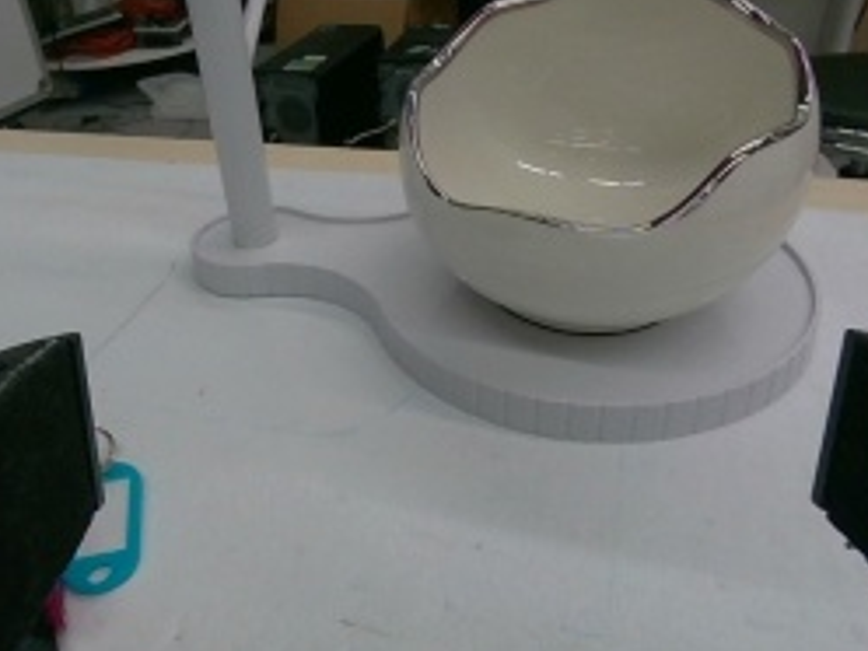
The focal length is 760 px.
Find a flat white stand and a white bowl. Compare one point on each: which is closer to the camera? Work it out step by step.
Flat white stand: at (470, 372), depth: about 25.4 cm
White bowl: at (607, 141), depth: about 29.7 cm
Compare the depths: 25.4 < 29.7
Closer to the camera: flat white stand
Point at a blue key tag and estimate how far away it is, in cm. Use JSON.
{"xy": [103, 544], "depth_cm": 22.1}
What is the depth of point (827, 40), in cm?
161.7
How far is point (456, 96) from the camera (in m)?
0.28
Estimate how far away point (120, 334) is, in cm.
31.0
